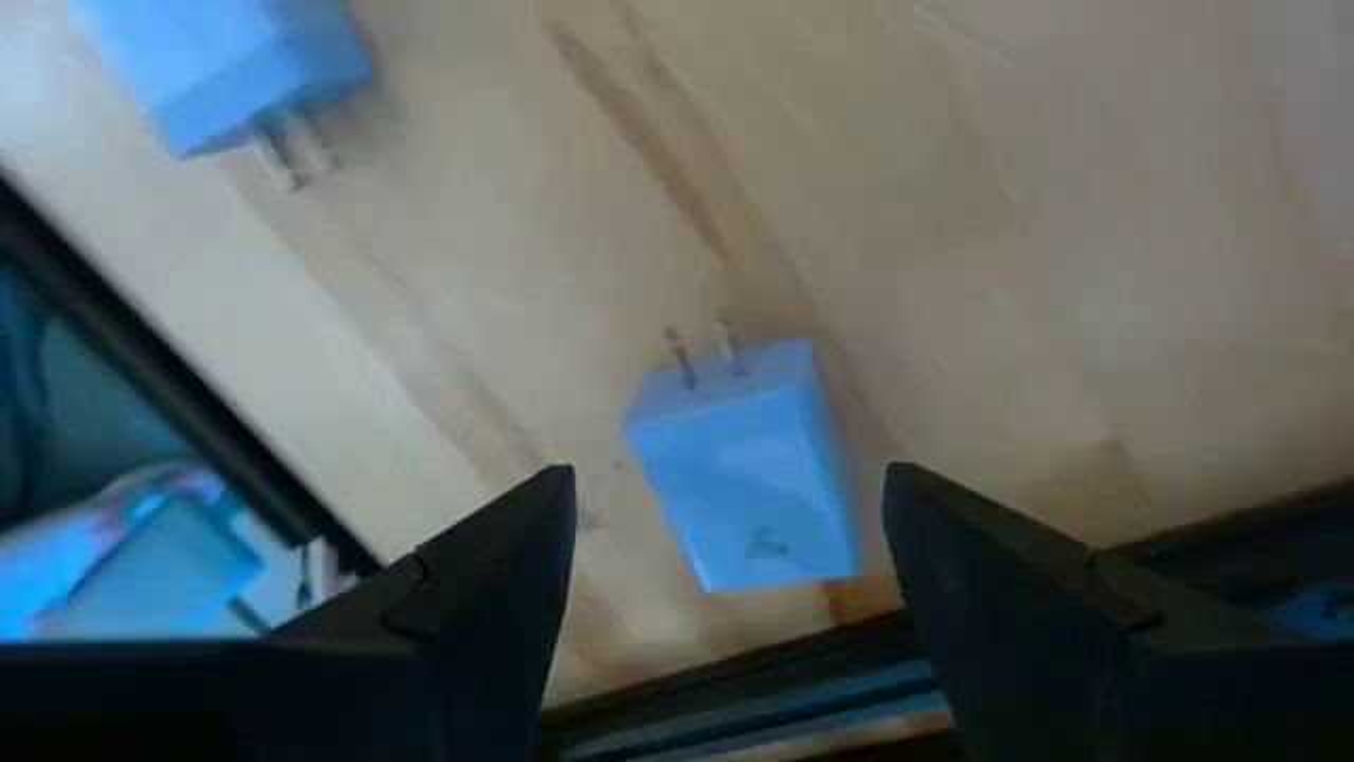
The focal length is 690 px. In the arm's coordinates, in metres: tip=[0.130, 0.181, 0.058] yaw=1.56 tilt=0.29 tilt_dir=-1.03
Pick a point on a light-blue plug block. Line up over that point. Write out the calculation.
Light-blue plug block: at (730, 437)
Going straight down, the gripper lands at: (789, 315)
Offset right in the image ≈ -0.008 m
Offset up in the image ≈ -0.018 m
Image right, in the arm's axes = (cos(yaw), sin(yaw)) = (cos(1.56), sin(1.56)) = (0.011, 1.000)
Image up, in the arm's axes = (-sin(yaw), cos(yaw)) = (-1.000, 0.011)
Move = offset right × image right + offset up × image up = -0.008 × (0.011, 1.000) + (-0.018) × (-1.000, 0.011) = (0.018, -0.008) m
Goal = tip + move = (0.130, 0.181) + (0.018, -0.008) = (0.148, 0.173) m
Length of the move = √(0.018² + (-0.008)²) = 0.01970 m
Lined up before the move (within 0.02 m)? 0.01970 < 0.02, so yes
